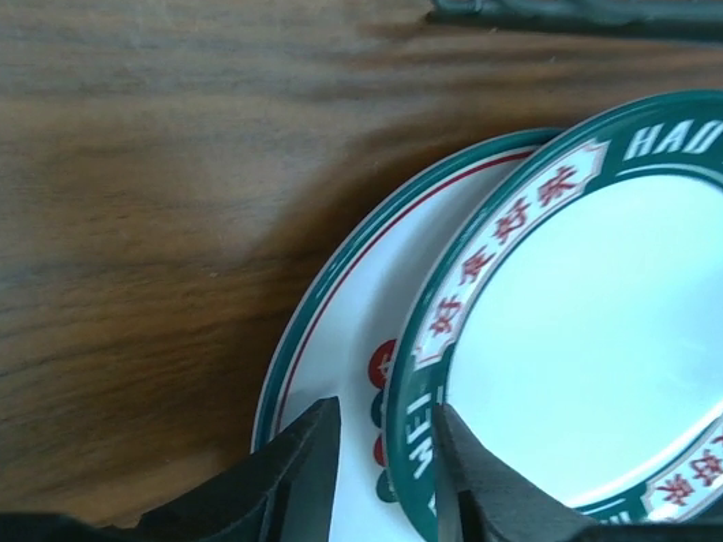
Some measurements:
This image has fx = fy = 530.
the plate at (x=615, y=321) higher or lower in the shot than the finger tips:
higher
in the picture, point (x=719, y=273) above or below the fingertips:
above
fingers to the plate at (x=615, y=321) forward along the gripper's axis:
6 cm
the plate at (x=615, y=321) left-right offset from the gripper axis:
right 9 cm
